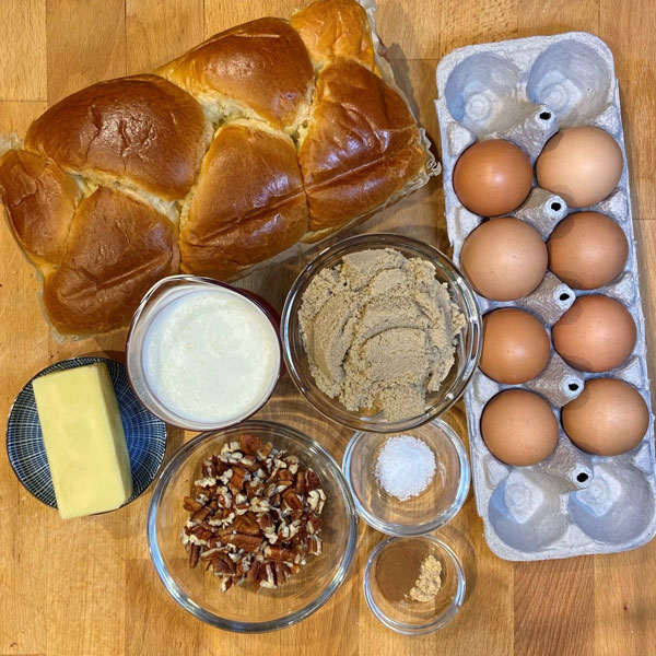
<question>What distance separates the glass bowl of brown sugar seen at x=382, y=334 from the camera in centimeters? Say it as you would aloud.</question>
<answer>fifty centimetres</answer>
<question>what's the real distance the gray egg carton lid seen at x=571, y=473 to the glass bowl of brown sugar seen at x=382, y=334
Report lengths in centimeters. Say it as you would aloud.</question>
<answer>fourteen centimetres</answer>
<question>For this image, determine the depth of the surface at x=234, y=508. Report lengths in centimeters. Say it as you would aloud.</question>
<answer>fifty-five centimetres</answer>
<question>What's the z-distance of the blue ceramic plate seen at x=133, y=429 from the camera in centimeters? Say it as you would aloud.</question>
<answer>fifty-seven centimetres</answer>
<question>Let me know whether the surface at x=348, y=151 is farther from the camera than 100 centimetres. Write 1 for yes and 0 for no.</question>
<answer>0</answer>
